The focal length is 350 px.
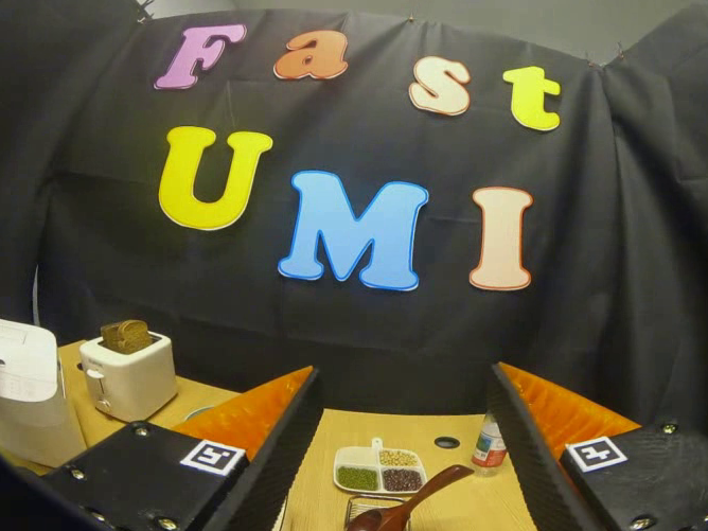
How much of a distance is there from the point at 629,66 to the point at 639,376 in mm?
1084

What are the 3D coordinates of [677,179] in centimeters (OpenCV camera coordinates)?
(72.7, -19.6, 48.5)

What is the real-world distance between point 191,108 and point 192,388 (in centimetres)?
87.6

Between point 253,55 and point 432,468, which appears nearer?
point 432,468

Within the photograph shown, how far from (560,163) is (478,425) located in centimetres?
81.5

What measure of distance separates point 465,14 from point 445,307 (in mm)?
2055

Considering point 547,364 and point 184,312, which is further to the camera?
point 184,312

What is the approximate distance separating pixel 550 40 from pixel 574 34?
184 mm

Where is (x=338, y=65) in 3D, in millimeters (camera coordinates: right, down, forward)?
(-67, -665, 851)

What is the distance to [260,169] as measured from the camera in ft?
2.761

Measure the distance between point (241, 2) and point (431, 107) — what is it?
2.316m

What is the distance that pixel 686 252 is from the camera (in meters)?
0.465

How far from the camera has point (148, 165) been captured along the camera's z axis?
84.0 centimetres

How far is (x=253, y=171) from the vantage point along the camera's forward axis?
32.88 inches

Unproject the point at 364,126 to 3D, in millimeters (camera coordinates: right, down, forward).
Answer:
(19, -416, 838)

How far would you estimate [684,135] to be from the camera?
456 mm

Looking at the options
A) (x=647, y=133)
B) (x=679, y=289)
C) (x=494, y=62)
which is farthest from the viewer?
(x=494, y=62)

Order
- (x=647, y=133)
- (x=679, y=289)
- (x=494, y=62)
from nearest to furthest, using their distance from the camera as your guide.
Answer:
(x=679, y=289)
(x=647, y=133)
(x=494, y=62)

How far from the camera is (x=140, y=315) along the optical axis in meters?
0.851

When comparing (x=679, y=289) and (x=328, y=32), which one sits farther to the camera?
(x=328, y=32)

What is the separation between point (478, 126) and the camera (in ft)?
2.686

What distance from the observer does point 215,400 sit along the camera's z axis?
70.8 cm

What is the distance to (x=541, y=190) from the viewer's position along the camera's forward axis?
0.791 meters
